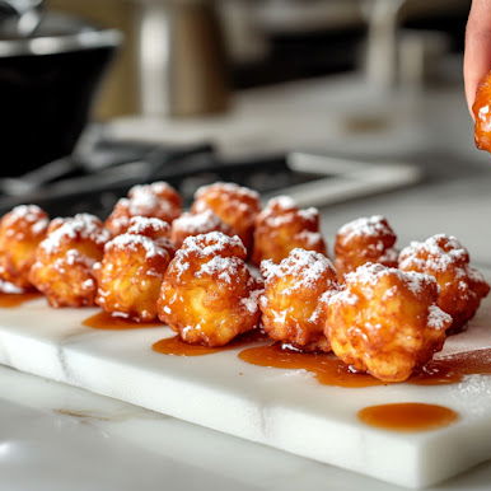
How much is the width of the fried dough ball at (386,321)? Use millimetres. 42 mm
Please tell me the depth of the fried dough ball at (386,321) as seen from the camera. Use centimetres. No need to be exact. 58 cm
